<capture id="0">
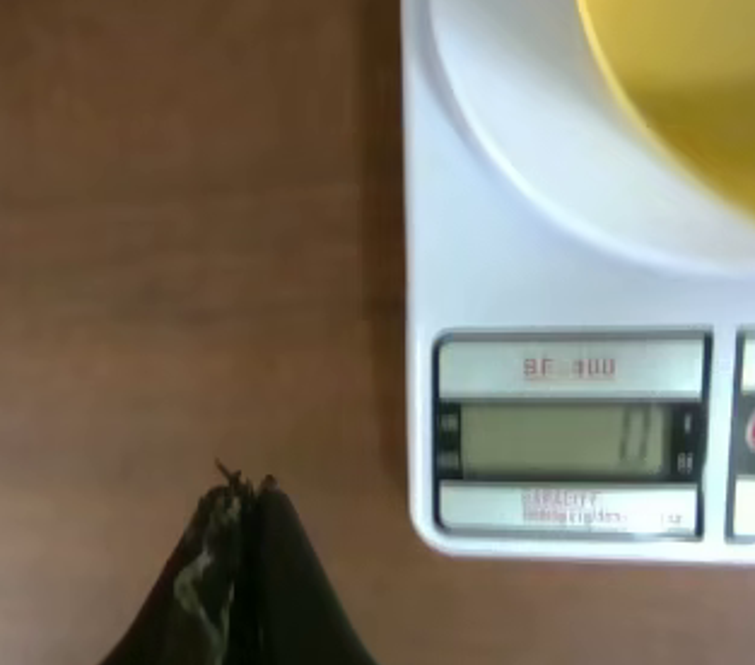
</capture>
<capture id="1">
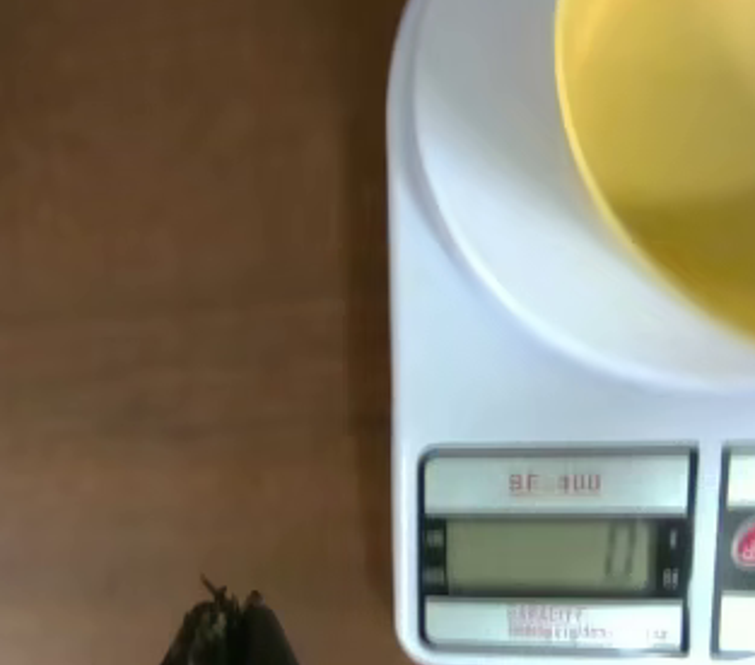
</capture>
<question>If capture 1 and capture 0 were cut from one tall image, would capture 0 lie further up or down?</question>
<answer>Down.</answer>
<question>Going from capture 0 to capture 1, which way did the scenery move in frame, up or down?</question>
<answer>Down.</answer>
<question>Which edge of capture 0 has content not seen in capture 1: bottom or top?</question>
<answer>Bottom.</answer>
